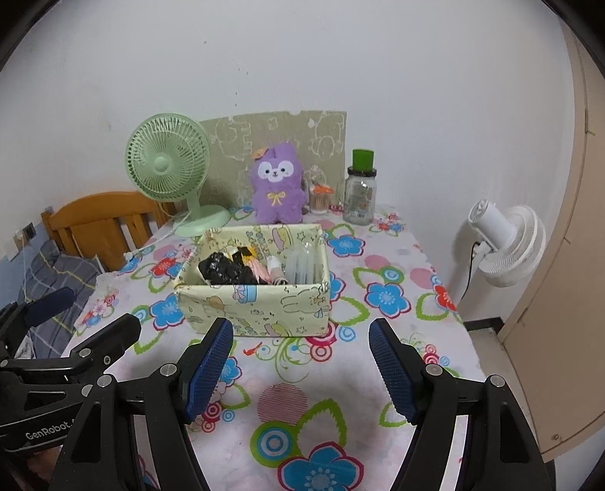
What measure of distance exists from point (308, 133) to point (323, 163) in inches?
3.77

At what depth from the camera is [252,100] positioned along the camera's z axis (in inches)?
21.92

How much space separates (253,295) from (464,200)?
30.43 inches

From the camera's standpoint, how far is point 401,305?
353 millimetres

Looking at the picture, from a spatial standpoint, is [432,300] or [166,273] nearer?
[432,300]

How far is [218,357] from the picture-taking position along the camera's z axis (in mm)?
91

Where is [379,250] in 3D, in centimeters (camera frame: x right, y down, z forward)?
(16.6, 1.0, 49.2)

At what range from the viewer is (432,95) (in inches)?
20.16

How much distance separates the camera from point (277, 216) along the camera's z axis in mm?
587

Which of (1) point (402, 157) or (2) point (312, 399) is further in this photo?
(1) point (402, 157)

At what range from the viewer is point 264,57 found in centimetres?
48.8

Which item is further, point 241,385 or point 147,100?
point 147,100

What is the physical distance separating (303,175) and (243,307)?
494mm

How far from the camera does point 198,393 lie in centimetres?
6.6

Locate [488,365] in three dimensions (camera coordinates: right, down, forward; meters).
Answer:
(1.020, 0.628, 0.867)

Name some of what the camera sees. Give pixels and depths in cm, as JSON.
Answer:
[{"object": "purple plush toy", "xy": [277, 188], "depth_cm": 57.0}, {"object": "black crumpled bag", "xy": [225, 270], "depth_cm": 29.5}, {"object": "pale yellow fabric box", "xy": [264, 309], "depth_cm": 27.0}]

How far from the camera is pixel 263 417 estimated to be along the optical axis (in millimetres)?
211

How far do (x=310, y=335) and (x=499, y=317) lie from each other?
1409mm
